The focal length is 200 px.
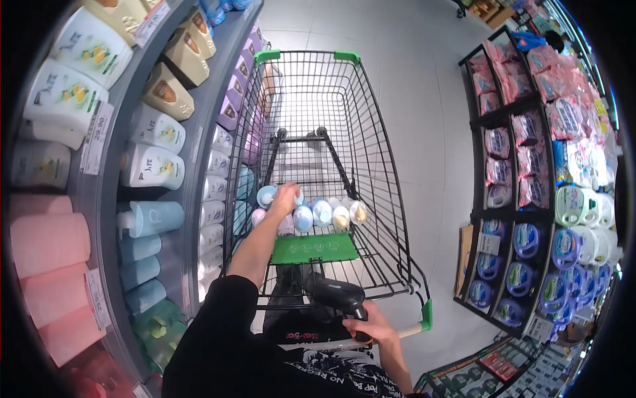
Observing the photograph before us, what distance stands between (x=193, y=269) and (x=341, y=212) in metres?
0.51

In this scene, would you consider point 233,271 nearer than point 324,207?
Yes

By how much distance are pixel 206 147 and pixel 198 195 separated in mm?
134

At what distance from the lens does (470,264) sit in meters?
1.29

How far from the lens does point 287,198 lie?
57.4cm

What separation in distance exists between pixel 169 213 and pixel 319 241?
463 millimetres

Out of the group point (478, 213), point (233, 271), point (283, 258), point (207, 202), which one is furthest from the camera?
point (478, 213)

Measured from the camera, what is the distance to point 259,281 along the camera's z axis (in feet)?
1.13

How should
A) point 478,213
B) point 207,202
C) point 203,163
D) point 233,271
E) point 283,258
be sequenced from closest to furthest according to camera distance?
point 233,271
point 203,163
point 283,258
point 207,202
point 478,213

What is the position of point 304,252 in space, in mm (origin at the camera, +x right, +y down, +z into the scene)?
(-45, 155, 605)

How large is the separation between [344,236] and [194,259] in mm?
492

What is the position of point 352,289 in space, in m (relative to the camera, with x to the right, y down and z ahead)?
(0.063, 0.163, 0.348)

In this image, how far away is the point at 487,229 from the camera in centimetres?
118.5

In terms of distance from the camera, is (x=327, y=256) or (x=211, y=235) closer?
(x=327, y=256)

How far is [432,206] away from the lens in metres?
1.35

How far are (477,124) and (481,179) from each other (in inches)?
19.22

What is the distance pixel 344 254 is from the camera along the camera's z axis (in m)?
0.59

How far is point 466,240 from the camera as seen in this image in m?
1.33

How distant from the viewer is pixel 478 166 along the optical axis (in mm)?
1312

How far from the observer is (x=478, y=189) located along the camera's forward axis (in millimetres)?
1318

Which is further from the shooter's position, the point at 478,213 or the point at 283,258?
the point at 478,213

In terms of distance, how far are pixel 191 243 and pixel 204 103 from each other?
403mm

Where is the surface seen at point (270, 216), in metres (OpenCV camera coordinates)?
(-0.123, 0.038, 0.500)
